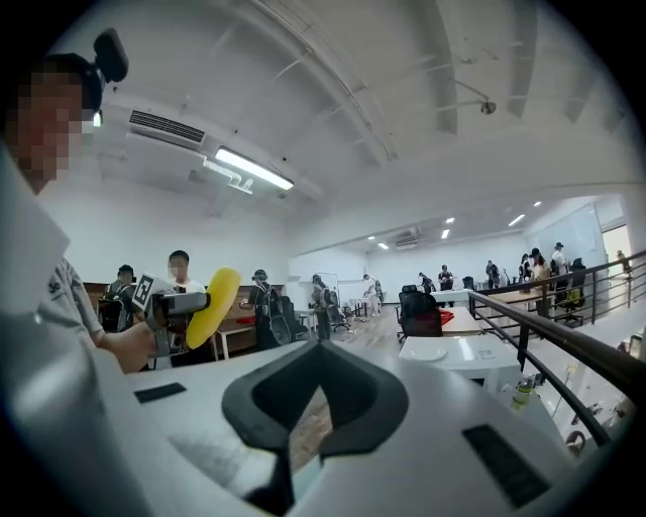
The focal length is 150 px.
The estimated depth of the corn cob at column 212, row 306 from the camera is 22 centimeters.
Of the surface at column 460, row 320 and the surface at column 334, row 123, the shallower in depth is the surface at column 460, row 320.
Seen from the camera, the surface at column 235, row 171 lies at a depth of 197 centimeters.
